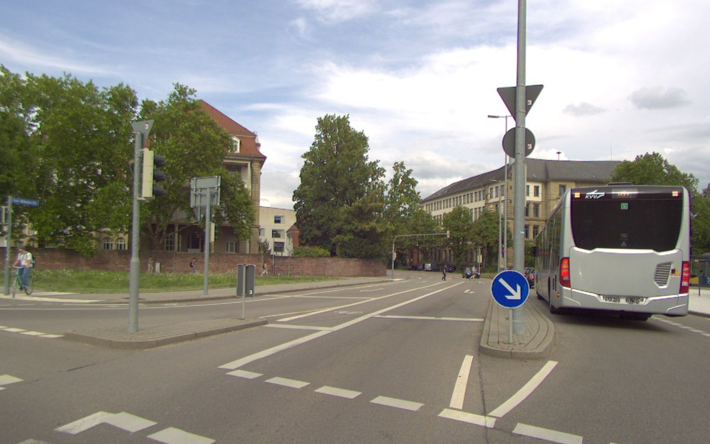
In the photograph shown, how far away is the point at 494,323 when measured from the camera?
30.4ft

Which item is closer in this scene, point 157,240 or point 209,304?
point 209,304

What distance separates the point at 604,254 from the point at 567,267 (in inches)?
31.6

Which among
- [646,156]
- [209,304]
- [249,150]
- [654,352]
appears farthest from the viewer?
[646,156]

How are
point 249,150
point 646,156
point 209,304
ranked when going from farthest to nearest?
point 646,156 → point 249,150 → point 209,304

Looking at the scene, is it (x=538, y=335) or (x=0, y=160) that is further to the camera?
(x=0, y=160)

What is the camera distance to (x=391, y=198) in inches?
2550

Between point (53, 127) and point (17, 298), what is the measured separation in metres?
32.1

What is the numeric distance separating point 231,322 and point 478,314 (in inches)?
252

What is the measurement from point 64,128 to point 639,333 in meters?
46.4

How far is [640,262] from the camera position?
1035 cm

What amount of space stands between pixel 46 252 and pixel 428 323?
46574mm

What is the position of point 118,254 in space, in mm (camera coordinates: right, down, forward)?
(-24328, 3134, 44978)

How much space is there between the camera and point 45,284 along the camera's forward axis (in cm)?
1771

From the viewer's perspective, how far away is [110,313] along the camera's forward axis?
11.1 metres

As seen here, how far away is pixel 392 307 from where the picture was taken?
1404 centimetres

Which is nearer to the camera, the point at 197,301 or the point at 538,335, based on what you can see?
the point at 538,335

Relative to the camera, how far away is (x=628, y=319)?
1193 centimetres

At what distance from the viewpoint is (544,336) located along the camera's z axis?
24.9ft

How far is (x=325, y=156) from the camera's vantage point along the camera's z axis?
63.5 m

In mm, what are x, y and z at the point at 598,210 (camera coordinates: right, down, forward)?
(5490, -237, 10701)

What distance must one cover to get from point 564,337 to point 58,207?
47.1 meters

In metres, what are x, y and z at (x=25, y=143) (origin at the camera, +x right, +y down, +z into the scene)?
(-23.56, -5.44, 31.31)
